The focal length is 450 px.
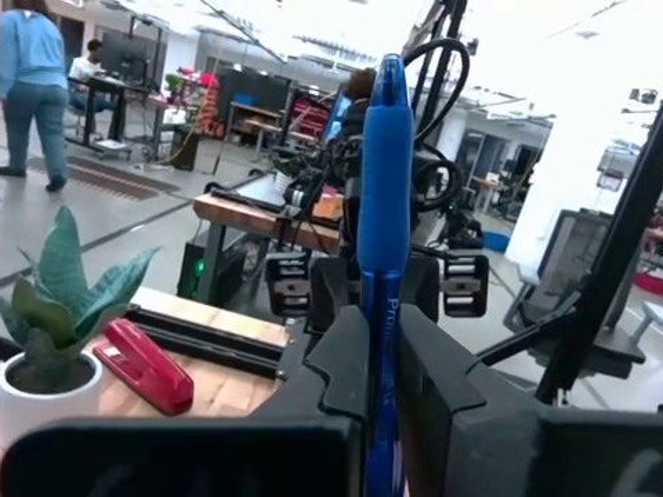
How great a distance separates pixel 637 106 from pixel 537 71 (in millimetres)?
1044

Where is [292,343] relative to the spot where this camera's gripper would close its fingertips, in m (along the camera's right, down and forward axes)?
(-0.081, 0.146, 0.674)

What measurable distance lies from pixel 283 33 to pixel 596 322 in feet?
16.981

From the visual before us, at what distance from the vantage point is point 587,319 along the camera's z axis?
64.1cm

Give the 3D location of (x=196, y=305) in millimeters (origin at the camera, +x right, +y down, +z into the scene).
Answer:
(-262, 112, 874)

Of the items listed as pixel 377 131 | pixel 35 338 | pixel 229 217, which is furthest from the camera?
pixel 229 217

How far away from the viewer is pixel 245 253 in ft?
8.267

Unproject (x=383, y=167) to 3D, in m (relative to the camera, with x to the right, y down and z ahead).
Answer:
(0.011, -0.018, 0.097)

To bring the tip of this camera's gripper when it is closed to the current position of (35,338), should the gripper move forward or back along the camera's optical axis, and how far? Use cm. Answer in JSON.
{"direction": "forward", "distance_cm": 33.3}

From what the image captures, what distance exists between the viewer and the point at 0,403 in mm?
461

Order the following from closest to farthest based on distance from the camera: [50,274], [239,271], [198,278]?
1. [50,274]
2. [198,278]
3. [239,271]

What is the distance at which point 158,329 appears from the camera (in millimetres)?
747

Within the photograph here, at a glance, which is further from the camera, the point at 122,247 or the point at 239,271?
the point at 122,247

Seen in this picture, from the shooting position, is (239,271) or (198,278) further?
(239,271)

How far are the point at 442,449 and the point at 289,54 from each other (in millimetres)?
5544

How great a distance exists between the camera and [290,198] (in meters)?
1.729

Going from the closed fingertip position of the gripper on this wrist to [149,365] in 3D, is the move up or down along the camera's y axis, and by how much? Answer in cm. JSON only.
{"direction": "down", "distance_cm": 13.6}

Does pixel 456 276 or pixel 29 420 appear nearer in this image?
pixel 456 276

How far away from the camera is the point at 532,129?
16.632 ft

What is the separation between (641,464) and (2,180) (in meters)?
4.945

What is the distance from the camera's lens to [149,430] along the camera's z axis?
35 millimetres

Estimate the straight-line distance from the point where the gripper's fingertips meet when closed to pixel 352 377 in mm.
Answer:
41

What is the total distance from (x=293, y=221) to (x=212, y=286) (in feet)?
1.782

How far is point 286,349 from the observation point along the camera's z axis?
762 millimetres

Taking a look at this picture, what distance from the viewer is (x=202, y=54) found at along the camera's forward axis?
17.127 feet

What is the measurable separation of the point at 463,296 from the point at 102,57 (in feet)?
18.604

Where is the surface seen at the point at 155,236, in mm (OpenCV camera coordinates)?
(-1406, -94, 3597)
